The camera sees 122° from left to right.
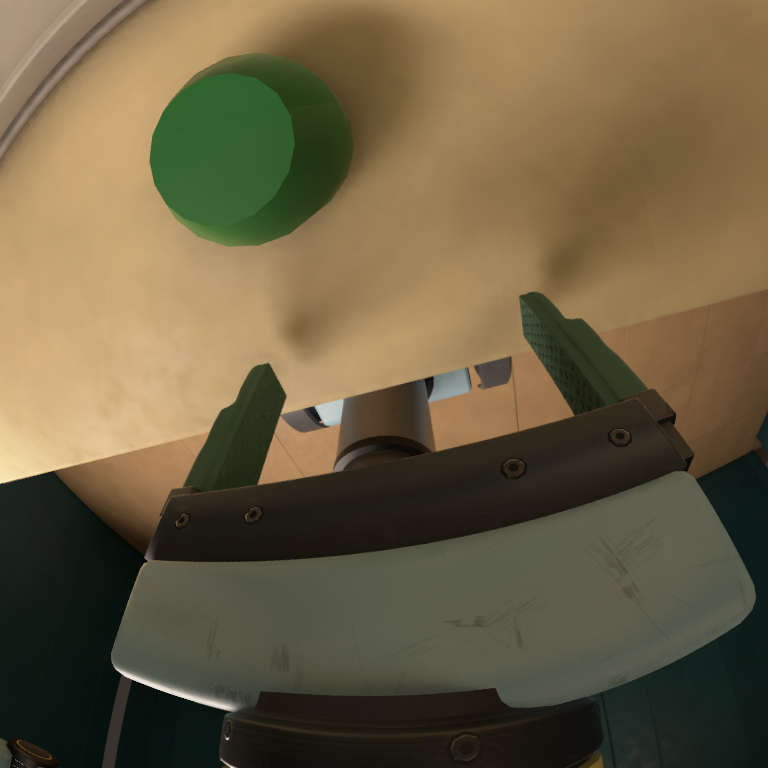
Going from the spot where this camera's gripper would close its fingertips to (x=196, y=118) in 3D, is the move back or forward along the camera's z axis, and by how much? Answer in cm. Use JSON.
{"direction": "back", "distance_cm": 8.4}

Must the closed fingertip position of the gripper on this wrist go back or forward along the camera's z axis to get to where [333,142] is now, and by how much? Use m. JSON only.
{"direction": "back", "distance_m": 0.066}

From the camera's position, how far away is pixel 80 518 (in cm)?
169.5

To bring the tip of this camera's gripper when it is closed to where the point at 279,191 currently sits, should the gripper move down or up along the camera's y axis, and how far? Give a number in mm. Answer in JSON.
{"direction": "up", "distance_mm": 35}

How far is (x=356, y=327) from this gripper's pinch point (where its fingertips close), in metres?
0.023

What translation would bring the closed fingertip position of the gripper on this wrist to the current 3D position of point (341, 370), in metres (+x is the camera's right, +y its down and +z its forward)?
(-0.026, 0.009, 0.025)

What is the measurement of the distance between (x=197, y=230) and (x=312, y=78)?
5.8cm

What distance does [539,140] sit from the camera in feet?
0.368

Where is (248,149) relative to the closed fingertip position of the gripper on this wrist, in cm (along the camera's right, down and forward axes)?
(-4.0, -4.5, -7.7)

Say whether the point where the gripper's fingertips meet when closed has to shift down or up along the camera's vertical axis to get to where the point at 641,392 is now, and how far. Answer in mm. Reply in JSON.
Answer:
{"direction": "down", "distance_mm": 18}

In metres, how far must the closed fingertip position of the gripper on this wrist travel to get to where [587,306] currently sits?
0.098

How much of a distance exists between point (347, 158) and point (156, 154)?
63 mm

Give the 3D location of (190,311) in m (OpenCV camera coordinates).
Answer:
(-0.095, -0.035, 0.156)

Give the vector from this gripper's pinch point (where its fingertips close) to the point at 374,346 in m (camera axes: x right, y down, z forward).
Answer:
(-0.009, -0.002, 0.017)

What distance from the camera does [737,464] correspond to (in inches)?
59.92

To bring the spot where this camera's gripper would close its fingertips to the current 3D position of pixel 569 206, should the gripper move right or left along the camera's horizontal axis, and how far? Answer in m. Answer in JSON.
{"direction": "right", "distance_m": 0.075}

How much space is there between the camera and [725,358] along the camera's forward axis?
111.3cm

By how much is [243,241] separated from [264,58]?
5.9 cm

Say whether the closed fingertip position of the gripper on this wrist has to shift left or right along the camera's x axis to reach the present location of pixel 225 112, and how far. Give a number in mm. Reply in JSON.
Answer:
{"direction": "left", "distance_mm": 45}

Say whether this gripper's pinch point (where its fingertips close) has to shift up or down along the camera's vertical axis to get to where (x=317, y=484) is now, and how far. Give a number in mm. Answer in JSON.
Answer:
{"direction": "down", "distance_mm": 35}
